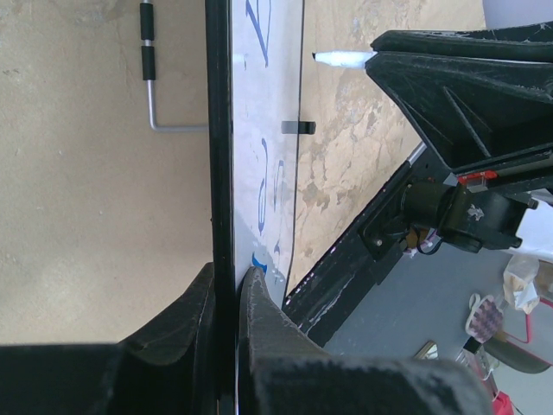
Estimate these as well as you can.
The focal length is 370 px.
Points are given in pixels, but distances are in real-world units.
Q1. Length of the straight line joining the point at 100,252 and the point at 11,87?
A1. That's roughly 5.6 inches.

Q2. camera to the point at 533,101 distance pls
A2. It's about 7.0 inches away.

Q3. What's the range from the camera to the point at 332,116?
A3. Looks like 17.3 inches.

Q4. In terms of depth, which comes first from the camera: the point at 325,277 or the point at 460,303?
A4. The point at 325,277 is closer to the camera.

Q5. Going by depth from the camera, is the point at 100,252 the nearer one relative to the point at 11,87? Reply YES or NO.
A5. NO

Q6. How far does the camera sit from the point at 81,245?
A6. Approximately 11.8 inches.

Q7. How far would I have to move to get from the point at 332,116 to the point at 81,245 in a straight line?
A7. Around 11.8 inches.

